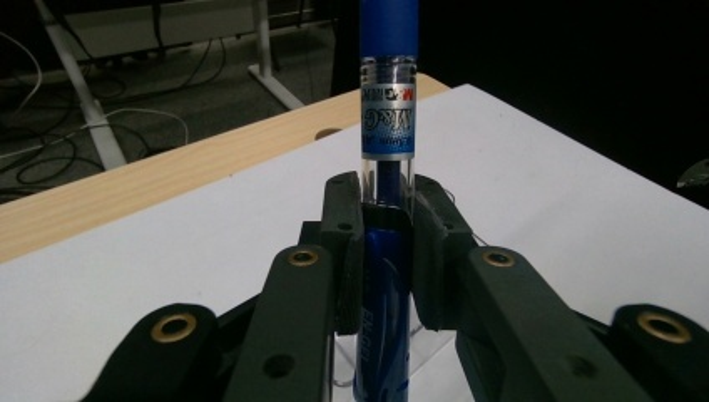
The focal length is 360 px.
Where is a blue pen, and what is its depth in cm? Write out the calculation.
Position in the image: (390, 15)
Opposite edges: (363, 200), (411, 201)
Apparent size = sqrt((411 - 363)^2 + (201 - 200)^2) = 48 px
Real size ≈ 1.3 cm
Depth = focal length * real size / apparent size = 360 * 1.3 / 48 = 9.8 cm
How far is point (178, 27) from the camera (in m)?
1.384
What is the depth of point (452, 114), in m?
0.490
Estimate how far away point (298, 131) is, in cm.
46.6
